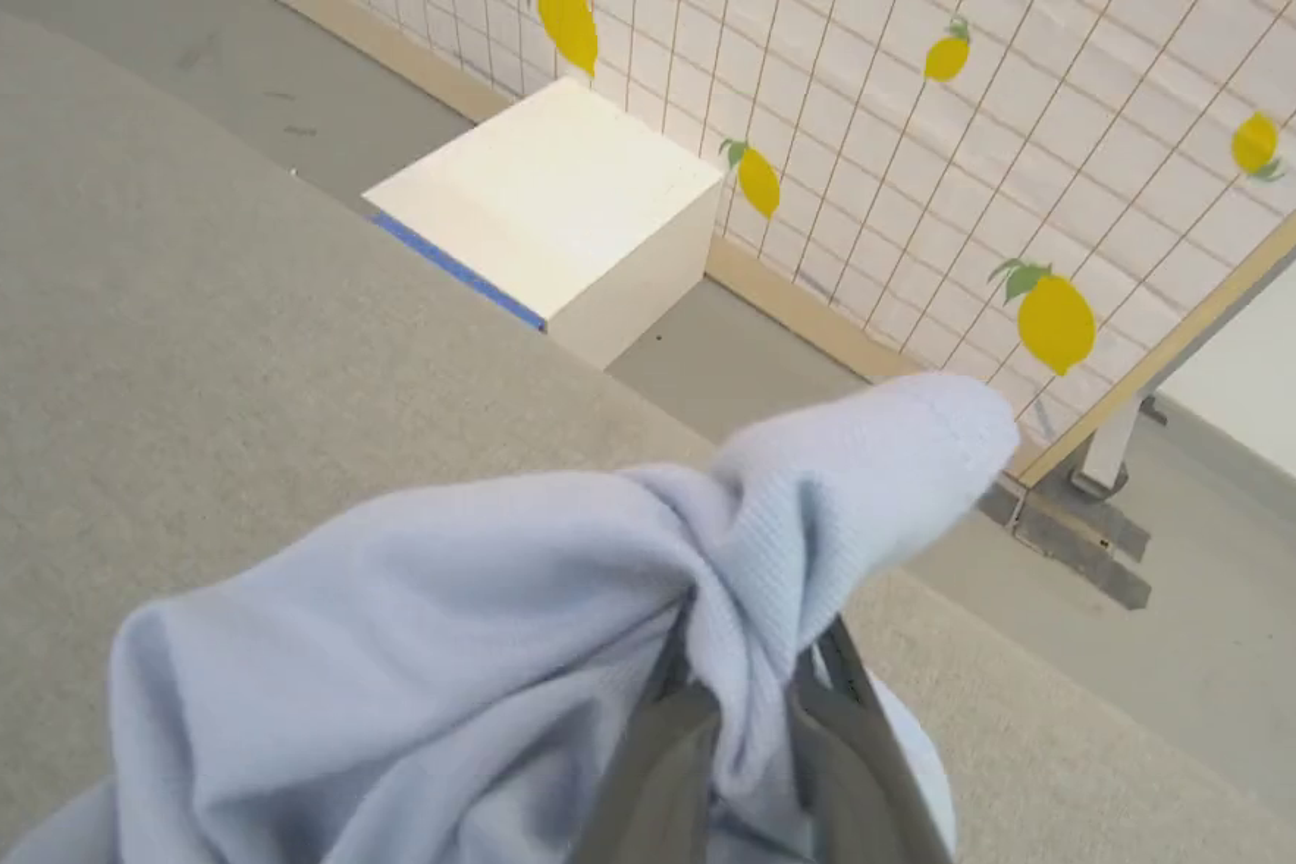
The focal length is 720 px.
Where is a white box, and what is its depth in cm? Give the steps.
Position in the image: (559, 200)
Edge pixels: (460, 137), (688, 289)
Span in the image = √((688 - 460)² + (289 - 137)²) = 274 px
True span ≈ 27.9 cm
Distance = focal length · true span / span in the image = 720 · 27.9 / 274 = 73.3 cm
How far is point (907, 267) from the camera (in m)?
0.729
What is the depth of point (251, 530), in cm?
27.2
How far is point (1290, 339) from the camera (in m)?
0.759
